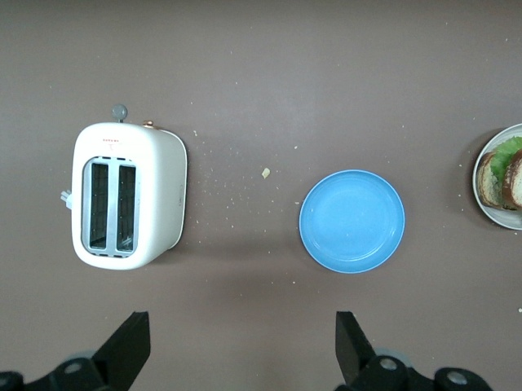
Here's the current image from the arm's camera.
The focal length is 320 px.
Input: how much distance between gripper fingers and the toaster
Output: 39.5cm.
